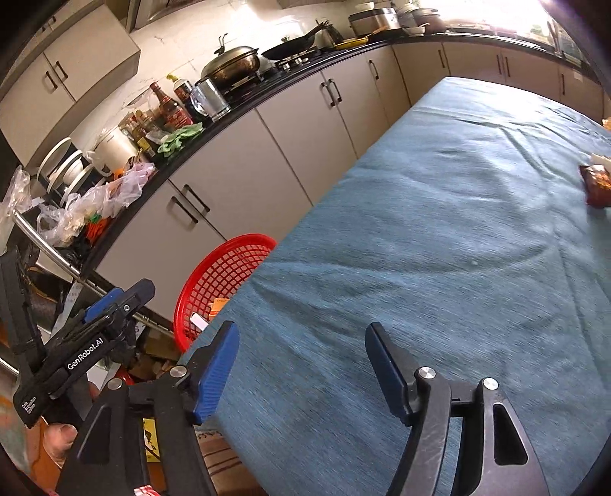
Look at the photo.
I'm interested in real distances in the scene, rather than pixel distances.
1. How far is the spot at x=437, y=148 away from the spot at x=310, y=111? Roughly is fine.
32 in
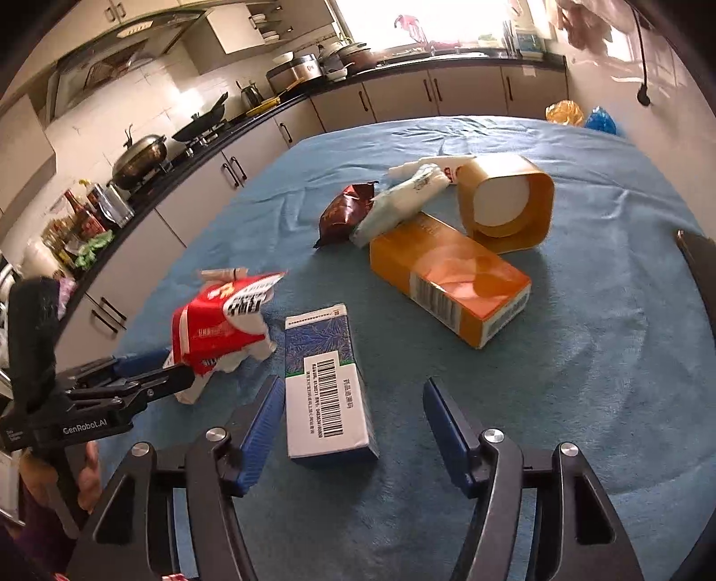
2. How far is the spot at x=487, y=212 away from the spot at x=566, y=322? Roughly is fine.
4 in
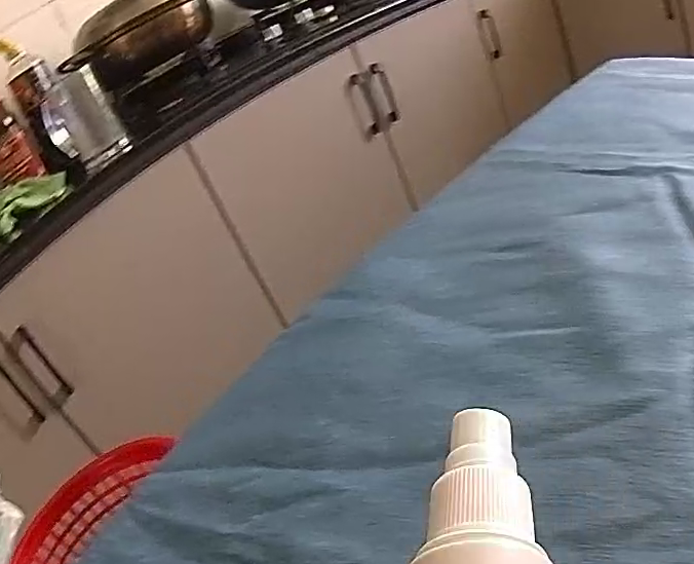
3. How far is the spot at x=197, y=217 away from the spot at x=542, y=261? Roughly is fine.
29 in
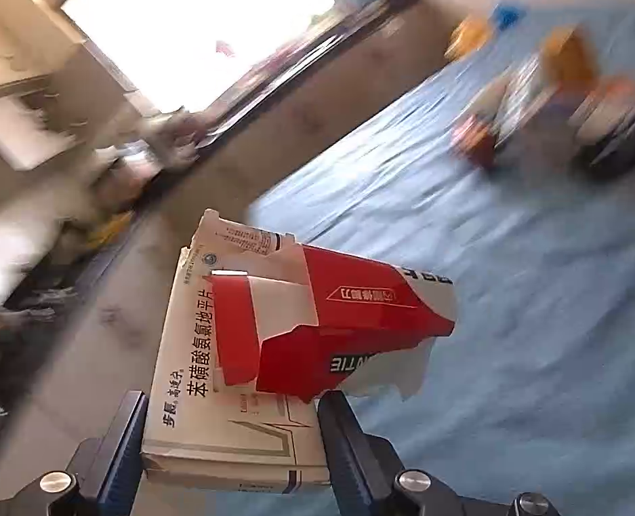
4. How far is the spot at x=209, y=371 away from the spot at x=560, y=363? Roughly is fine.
6 in
